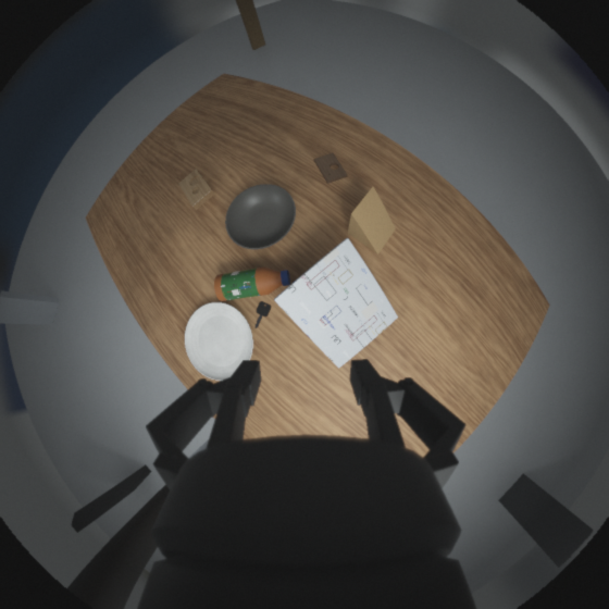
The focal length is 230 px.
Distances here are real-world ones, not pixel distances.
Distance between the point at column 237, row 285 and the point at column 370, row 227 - 27.6 cm
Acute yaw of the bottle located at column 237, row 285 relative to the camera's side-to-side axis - 6°
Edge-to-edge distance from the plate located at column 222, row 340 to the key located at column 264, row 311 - 1.3 cm
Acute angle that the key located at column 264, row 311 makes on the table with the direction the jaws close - 66°
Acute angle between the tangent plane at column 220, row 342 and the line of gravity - 90°
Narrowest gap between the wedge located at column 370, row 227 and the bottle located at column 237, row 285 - 14.7 cm
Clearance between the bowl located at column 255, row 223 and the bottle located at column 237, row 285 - 3.6 cm
